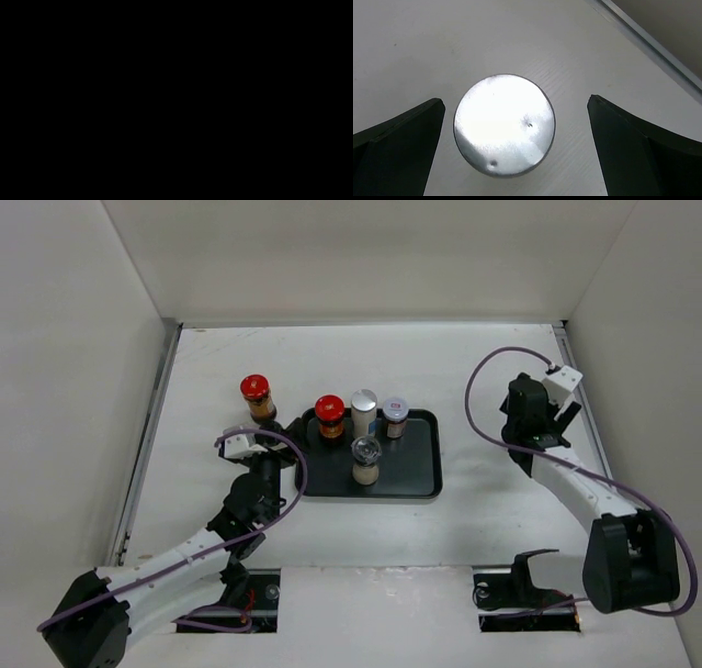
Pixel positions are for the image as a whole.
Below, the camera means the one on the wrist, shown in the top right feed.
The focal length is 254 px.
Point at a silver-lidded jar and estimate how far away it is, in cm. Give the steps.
Pixel: (505, 124)
Endpoints: (453, 125), (555, 125)
Apparent size = 555 - 453 = 102 px
Physical size ≈ 5.6 cm
Distance = focal length · physical size / apparent size = 254 · 5.6 / 102 = 13.9 cm
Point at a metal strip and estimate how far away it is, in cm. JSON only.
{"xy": [625, 23], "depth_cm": 34.1}
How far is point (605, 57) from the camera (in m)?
0.321
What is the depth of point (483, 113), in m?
0.140
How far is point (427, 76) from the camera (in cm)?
30.6
